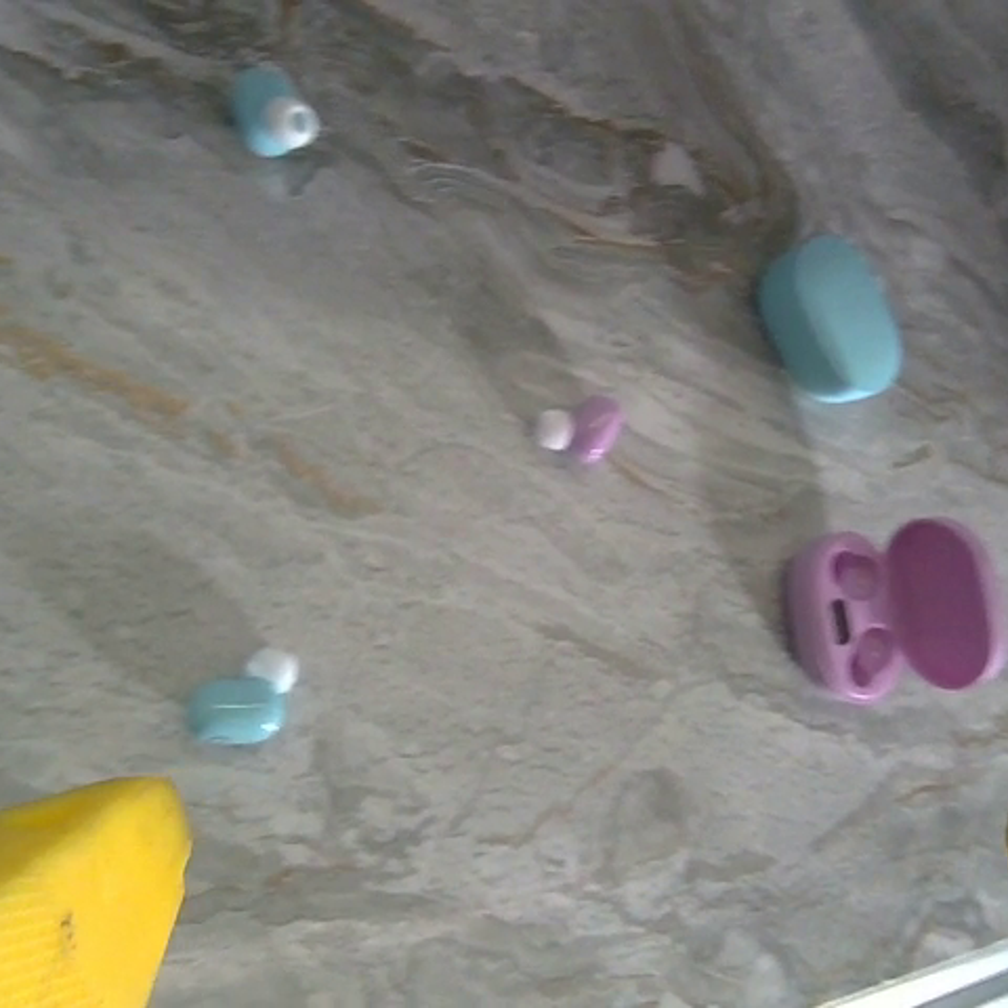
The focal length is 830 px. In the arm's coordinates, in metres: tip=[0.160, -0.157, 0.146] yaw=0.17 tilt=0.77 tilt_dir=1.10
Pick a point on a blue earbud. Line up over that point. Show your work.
Blue earbud: at (274, 112)
Going straight down, the gripper lands at: (323, 711)
Offset right in the picture: about -0.024 m
Offset up in the picture: about 0.149 m
Picture right, in the arm's axes = (cos(yaw), sin(yaw)) = (cos(0.17), sin(0.17)) = (0.986, 0.169)
Picture up, in the arm's axes = (-sin(yaw), cos(yaw)) = (-0.169, 0.986)
Move = offset right * picture right + offset up * picture up = -0.024 * (0.986, 0.169) + 0.149 * (-0.169, 0.986) = (-0.049, 0.143) m
Target = tip + move = (0.160, -0.157) + (-0.049, 0.143) = (0.111, -0.014) m
Length of the move = sqrt((-0.049)^2 + 0.143^2) = 0.151 m
Lined up before moving (within 0.02 m)? 0.151 >= 0.02, so no
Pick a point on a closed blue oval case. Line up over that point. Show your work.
Closed blue oval case: at (828, 318)
Going straight down, the gripper lands at: (323, 711)
Offset right in the picture: about 0.158 m
Offset up in the picture: about 0.127 m
Picture right, in the arm's axes = (cos(yaw), sin(yaw)) = (cos(0.17), sin(0.17)) = (0.986, 0.169)
Picture up, in the arm's axes = (-sin(yaw), cos(yaw)) = (-0.169, 0.986)
Move = offset right * picture right + offset up * picture up = 0.158 * (0.986, 0.169) + 0.127 * (-0.169, 0.986) = (0.134, 0.152) m
Target = tip + move = (0.160, -0.157) + (0.134, 0.152) = (0.294, -0.005) m
Length of the move = sqrt(0.134^2 + 0.152^2) = 0.203 m
Lined up before moving (within 0.02 m)? 0.203 >= 0.02, so no
